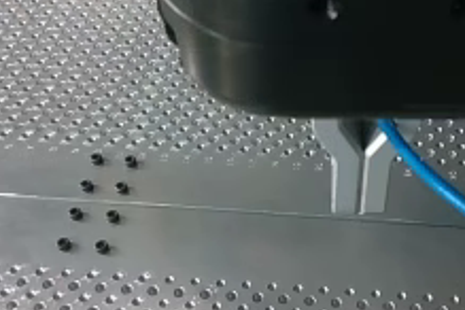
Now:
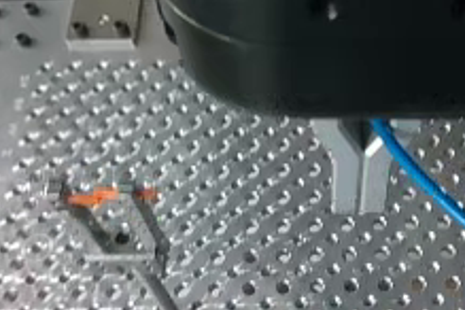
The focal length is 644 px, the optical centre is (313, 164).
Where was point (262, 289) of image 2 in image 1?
out of view
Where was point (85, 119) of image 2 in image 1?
out of view
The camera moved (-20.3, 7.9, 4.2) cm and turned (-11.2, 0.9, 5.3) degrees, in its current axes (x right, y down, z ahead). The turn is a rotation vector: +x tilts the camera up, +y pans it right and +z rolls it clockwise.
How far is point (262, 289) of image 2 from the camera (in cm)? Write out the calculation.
Same point in image 1: out of view, so can't triangulate
Estimated depth ≈ 38.1 cm
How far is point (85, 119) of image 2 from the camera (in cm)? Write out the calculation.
Same point in image 1: out of view, so can't triangulate
Estimated depth ≈ 44.2 cm
